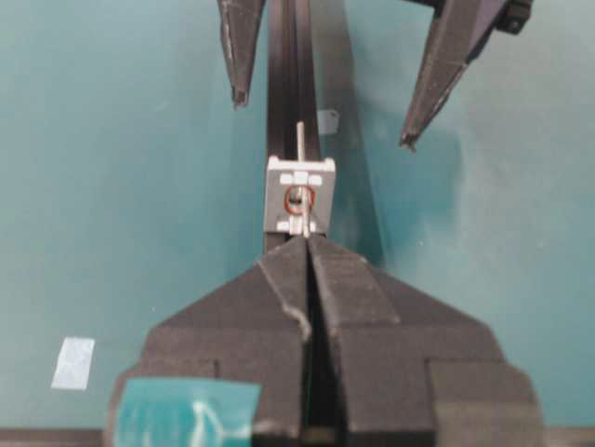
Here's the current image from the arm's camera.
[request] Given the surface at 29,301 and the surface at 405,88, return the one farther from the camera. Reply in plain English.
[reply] The surface at 405,88 lies farther out.
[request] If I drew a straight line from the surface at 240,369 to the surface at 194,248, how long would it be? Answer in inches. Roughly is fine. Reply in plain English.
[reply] Straight line: 6 inches.
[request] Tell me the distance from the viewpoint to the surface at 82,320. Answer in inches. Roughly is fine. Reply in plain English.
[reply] The camera is 8 inches from the surface at 82,320.
